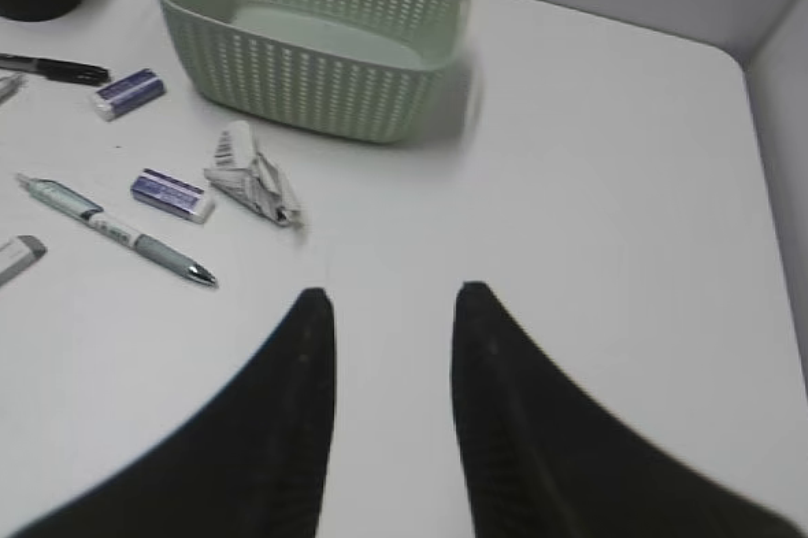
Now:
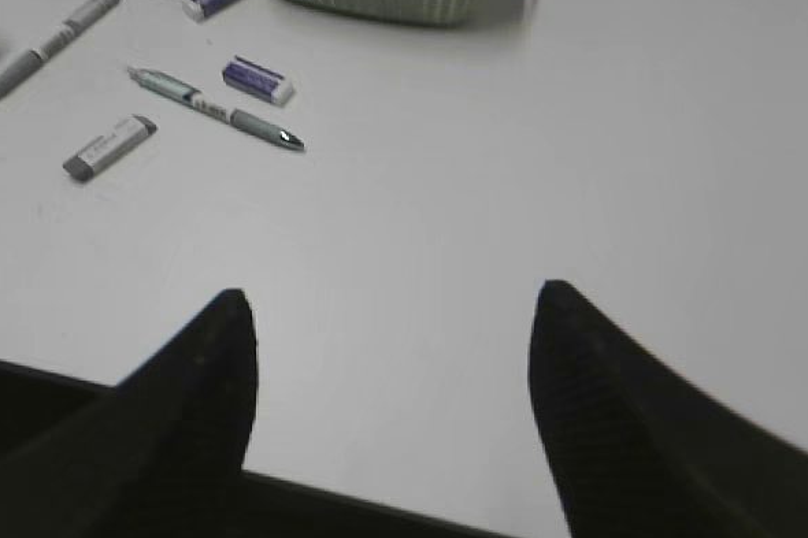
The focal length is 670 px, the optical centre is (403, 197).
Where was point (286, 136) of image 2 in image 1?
[196, 270]
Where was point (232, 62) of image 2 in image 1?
[142, 176]
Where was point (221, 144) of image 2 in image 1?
[120, 275]
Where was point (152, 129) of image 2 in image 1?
[41, 252]
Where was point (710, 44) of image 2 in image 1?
[645, 183]
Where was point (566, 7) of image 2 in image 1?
[505, 131]
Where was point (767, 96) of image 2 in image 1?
[699, 246]
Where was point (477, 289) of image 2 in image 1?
[397, 469]
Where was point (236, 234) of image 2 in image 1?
[128, 393]
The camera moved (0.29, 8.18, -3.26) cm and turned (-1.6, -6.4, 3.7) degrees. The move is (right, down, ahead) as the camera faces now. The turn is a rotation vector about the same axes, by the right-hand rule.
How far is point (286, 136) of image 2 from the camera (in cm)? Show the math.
Match in image 1: (196, 270)
Lens distortion: small
Without the rotation = (196, 270) rotated by (1.6, 6.4, -3.7) degrees = (280, 260)
Disparity in y = 260 - 136 = 124 px
Pixels from centre = 260 - 197 = 63 px
Depth = (focal length * move down - pixels from centre * move ahead) / disparity = (670 * 8.18 - 63 * (-3.26)) / 124 = (5480.6 - (-205.38)) / 124 = 5685.98 / 124 = 45.9 cm
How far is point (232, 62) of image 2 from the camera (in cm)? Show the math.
Match in image 1: (142, 176)
Lens distortion: small
Without the rotation = (142, 176) rotated by (1.6, 6.4, -3.7) degrees = (223, 172)
Disparity in y = 172 - 62 = 110 px
Pixels from centre = 172 - 197 = -25 px
Depth = (focal length * move down - pixels from centre * move ahead) / disparity = (670 * 8.18 - (-25) * (-3.26)) / 110 = (5480.6 - 81.5) / 110 = 5399.1 / 110 = 49.1 cm
